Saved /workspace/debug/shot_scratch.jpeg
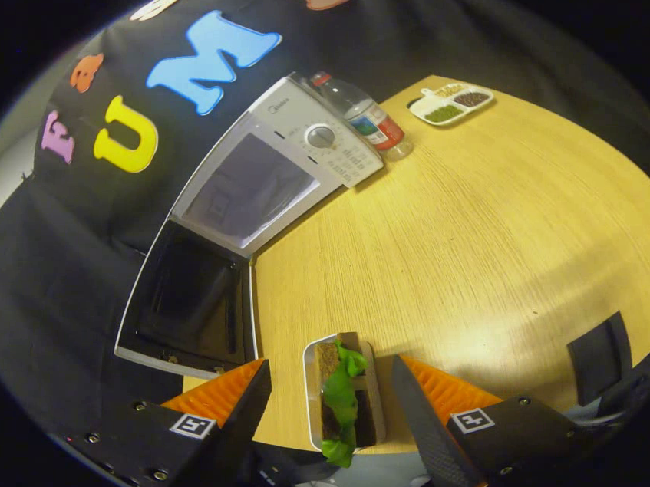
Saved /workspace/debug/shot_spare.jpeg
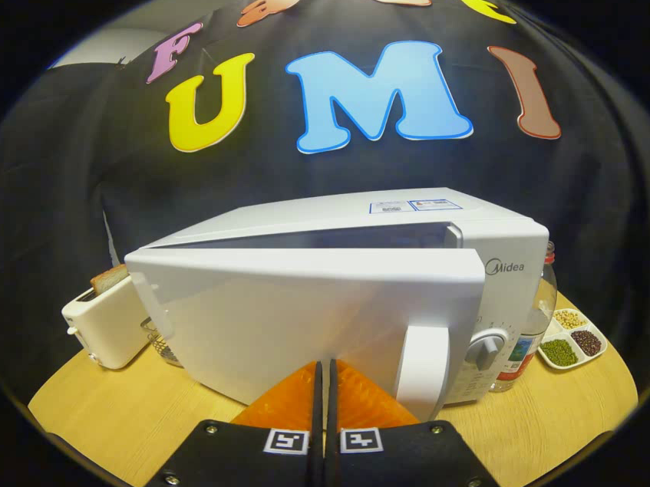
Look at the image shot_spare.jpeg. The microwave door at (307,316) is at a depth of 128 mm.
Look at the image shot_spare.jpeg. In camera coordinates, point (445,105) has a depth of 387 mm.
